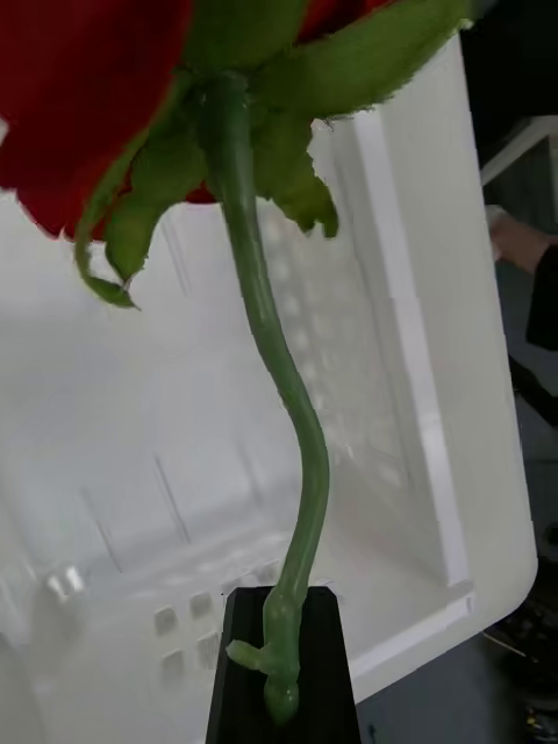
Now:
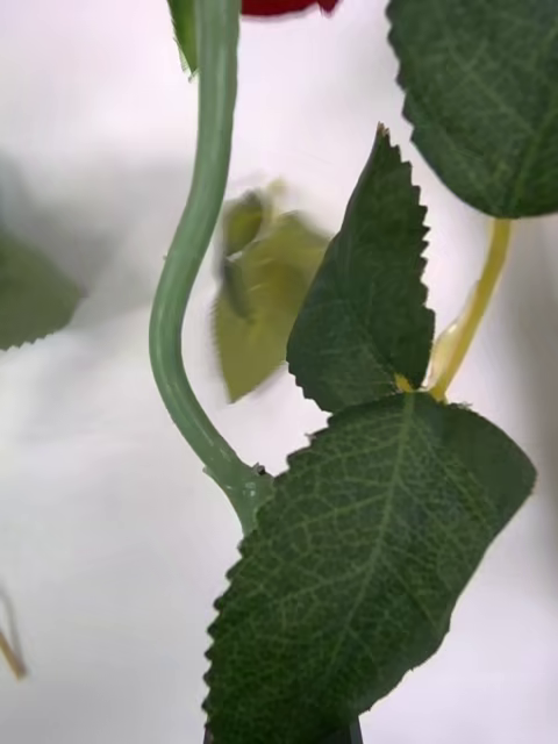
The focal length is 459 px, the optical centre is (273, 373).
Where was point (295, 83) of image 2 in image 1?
out of view
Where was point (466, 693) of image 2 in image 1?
out of view
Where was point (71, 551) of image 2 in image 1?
out of view
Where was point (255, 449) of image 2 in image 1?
out of view
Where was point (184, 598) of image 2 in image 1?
out of view
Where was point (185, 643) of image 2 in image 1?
out of view
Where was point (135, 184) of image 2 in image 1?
out of view
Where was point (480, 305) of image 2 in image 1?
out of view
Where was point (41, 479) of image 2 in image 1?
out of view
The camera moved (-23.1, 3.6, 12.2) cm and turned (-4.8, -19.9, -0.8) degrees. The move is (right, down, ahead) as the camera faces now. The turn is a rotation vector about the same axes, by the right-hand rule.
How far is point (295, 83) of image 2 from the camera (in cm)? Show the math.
In image 1: out of view, so can't triangulate
Depth by eye ≈ 18.4 cm
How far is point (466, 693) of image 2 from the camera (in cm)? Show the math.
In image 1: out of view, so can't triangulate
Depth by eye ≈ 27.1 cm
